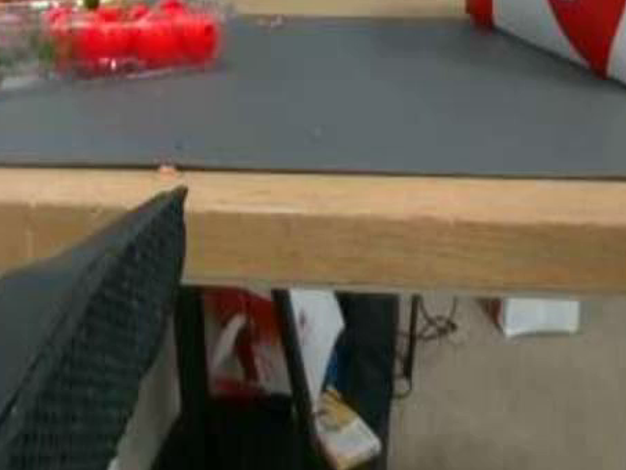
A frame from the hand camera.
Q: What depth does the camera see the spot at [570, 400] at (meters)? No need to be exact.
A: Maybe 1.61 meters.
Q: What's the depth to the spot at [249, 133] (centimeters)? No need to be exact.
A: 34 centimeters.
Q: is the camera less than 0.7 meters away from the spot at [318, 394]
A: no
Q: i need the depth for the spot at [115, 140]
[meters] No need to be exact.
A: 0.34 meters from the camera.
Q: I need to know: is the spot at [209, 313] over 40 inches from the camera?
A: yes
